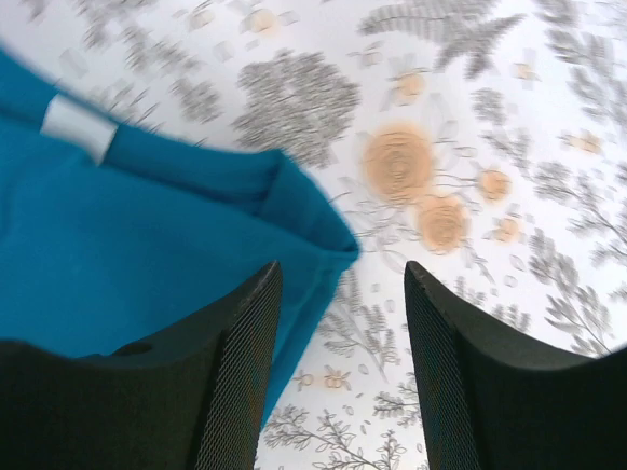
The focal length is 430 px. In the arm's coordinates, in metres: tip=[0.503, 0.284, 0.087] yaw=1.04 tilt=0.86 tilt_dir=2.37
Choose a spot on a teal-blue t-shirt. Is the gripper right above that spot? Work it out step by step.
Teal-blue t-shirt: at (119, 246)
Where the gripper would land: (315, 253)
Gap right in the picture ≈ -0.082 m
Gap up in the picture ≈ 0.006 m
Picture right, in the arm's axes = (cos(yaw), sin(yaw)) = (cos(1.04), sin(1.04)) = (0.506, 0.862)
Picture up, in the arm's axes = (-sin(yaw), cos(yaw)) = (-0.862, 0.506)
Move = gap right × picture right + gap up × picture up = -0.082 × (0.506, 0.862) + 0.006 × (-0.862, 0.506) = (-0.047, -0.068) m
New position = tip + move = (0.503, 0.284) + (-0.047, -0.068) = (0.456, 0.216) m
Length of the move = √((-0.047)² + (-0.068)²) = 0.083 m
Lined up (within 0.02 m)? 0.083 ≥ 0.02, so no
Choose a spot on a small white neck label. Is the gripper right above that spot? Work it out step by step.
Small white neck label: at (68, 122)
Where the gripper would land: (315, 253)
Gap right in the picture ≈ -0.102 m
Gap up in the picture ≈ 0.056 m
Picture right, in the arm's axes = (cos(yaw), sin(yaw)) = (cos(1.04), sin(1.04)) = (0.506, 0.862)
Picture up, in the arm's axes = (-sin(yaw), cos(yaw)) = (-0.862, 0.506)
Move = gap right × picture right + gap up × picture up = -0.102 × (0.506, 0.862) + 0.056 × (-0.862, 0.506) = (-0.100, -0.060) m
New position = tip + move = (0.503, 0.284) + (-0.100, -0.060) = (0.403, 0.224) m
Length of the move = √((-0.100)² + (-0.060)²) = 0.117 m
Lined up (within 0.02 m)? 0.117 ≥ 0.02, so no
